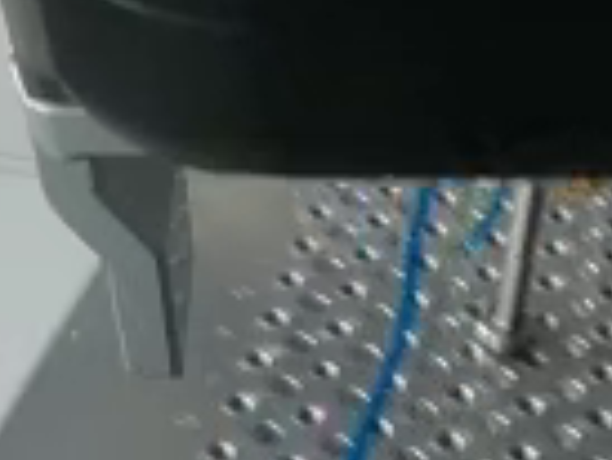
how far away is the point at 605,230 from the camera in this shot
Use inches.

18.0 inches

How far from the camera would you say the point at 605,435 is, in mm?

376 millimetres

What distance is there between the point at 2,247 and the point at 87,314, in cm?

121.2 centimetres

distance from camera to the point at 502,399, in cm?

38.7 centimetres

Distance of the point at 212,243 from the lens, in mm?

445 millimetres

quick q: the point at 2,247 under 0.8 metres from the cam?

no

